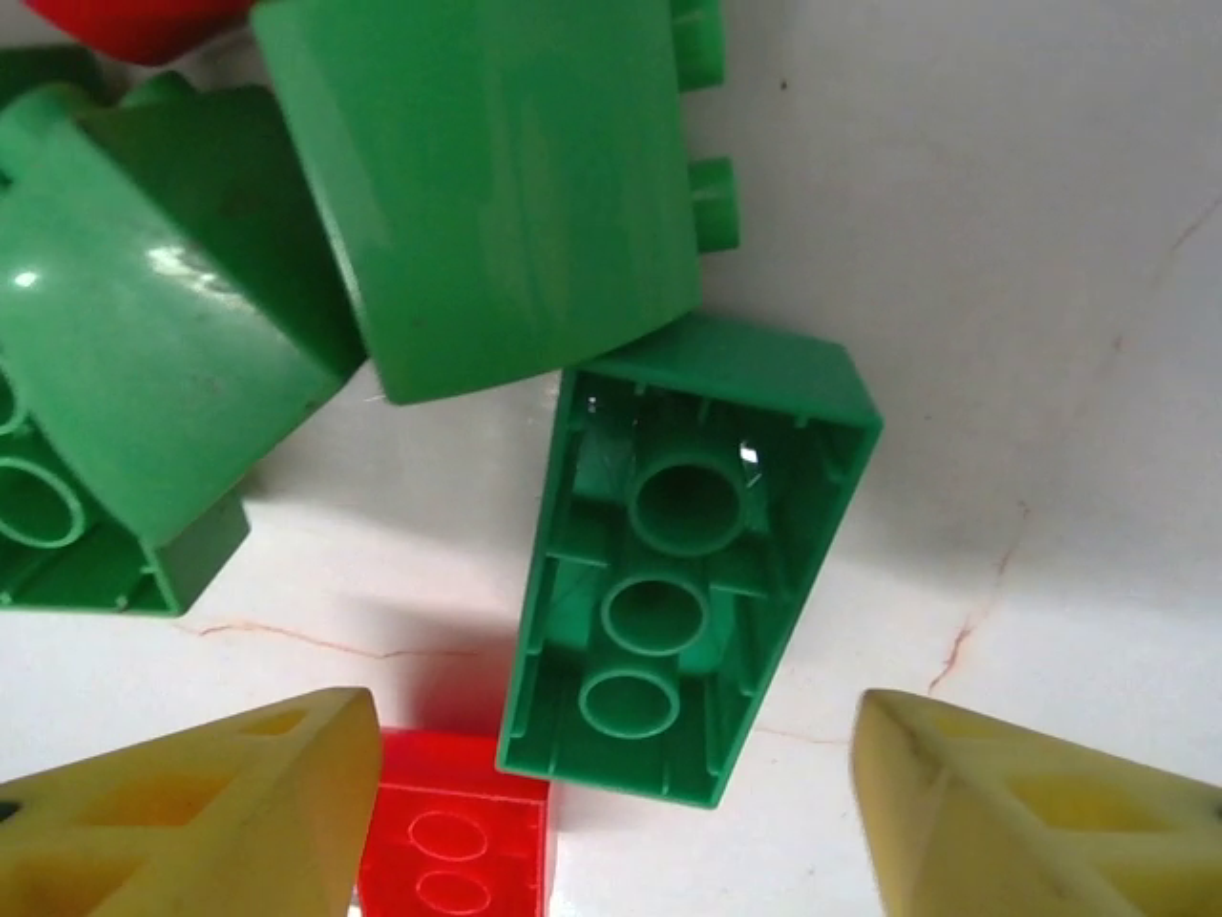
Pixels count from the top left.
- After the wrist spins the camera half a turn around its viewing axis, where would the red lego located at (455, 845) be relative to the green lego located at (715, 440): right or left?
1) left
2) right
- 2
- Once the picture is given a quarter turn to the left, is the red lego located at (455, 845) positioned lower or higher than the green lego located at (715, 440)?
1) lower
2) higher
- 1
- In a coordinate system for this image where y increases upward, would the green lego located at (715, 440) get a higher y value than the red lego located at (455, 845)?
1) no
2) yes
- 2
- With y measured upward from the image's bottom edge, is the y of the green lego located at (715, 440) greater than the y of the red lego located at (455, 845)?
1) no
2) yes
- 2
